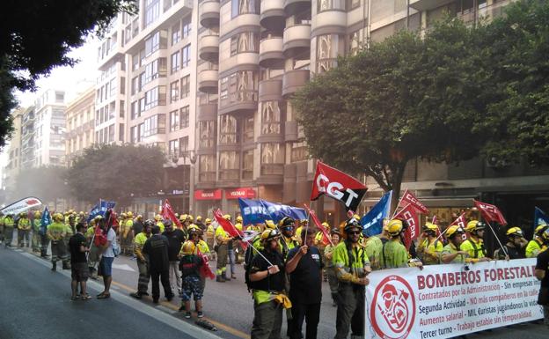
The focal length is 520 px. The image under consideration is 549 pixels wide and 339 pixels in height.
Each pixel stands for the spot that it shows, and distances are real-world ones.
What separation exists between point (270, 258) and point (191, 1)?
46.7 metres

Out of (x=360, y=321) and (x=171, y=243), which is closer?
(x=360, y=321)

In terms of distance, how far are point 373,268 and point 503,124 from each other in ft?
38.8

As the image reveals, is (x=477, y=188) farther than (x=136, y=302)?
Yes

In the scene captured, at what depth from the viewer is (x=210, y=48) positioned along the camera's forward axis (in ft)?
142

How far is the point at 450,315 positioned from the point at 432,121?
12412 mm

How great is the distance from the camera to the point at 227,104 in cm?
3953

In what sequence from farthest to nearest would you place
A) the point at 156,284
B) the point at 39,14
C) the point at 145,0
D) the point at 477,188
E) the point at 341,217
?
the point at 145,0 > the point at 341,217 > the point at 477,188 > the point at 156,284 > the point at 39,14

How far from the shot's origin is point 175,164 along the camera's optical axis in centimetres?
5091

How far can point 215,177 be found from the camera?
42.6m

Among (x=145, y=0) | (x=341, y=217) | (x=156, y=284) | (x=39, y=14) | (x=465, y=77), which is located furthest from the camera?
(x=145, y=0)

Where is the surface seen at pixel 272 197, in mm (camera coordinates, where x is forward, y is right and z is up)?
(35844, -152, -1942)

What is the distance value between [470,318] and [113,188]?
154 feet

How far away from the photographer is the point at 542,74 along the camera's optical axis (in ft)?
53.6

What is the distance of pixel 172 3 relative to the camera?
52.7 metres

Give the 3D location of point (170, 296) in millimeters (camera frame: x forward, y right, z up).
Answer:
(11211, -2249, -2733)

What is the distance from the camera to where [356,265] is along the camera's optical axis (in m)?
7.00

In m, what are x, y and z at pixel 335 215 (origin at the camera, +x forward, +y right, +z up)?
(31.52, 3.71, -2.77)

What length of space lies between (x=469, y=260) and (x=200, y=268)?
15.1ft

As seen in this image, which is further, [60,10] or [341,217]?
[341,217]

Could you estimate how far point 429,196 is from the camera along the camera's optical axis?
25812 millimetres

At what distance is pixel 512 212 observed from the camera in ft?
72.4

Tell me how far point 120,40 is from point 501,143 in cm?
5988
